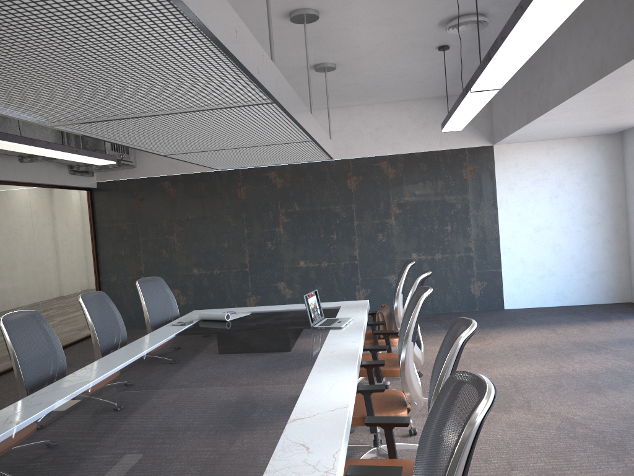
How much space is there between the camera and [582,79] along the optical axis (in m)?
4.62

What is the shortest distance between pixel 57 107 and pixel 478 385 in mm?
2446

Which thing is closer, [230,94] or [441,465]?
[441,465]

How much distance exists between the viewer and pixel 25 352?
3.63m

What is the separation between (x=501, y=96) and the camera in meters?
7.68

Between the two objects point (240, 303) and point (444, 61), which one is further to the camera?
point (240, 303)

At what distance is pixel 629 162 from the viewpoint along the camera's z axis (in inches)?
315

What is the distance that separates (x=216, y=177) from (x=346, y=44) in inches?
161

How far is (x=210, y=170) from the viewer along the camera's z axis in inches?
354

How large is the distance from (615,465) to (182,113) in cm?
333

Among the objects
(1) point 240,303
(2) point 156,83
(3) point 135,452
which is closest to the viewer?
(3) point 135,452

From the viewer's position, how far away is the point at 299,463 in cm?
202

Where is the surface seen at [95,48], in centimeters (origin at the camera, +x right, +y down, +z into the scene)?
(-79, -68, 196)

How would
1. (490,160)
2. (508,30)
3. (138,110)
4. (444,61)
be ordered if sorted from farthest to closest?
(490,160)
(444,61)
(138,110)
(508,30)

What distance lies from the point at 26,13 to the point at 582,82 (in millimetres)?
4372

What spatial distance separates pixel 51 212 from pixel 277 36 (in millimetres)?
4915

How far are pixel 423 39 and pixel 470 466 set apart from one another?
4008 mm

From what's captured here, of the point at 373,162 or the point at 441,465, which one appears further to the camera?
the point at 373,162

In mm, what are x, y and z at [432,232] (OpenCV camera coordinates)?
(1810, -92, 8608)

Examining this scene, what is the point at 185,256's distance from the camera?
9120mm

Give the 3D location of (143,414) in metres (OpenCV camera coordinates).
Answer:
(-0.86, 0.87, 2.72)

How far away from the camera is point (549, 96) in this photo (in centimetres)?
554

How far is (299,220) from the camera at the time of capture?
349 inches
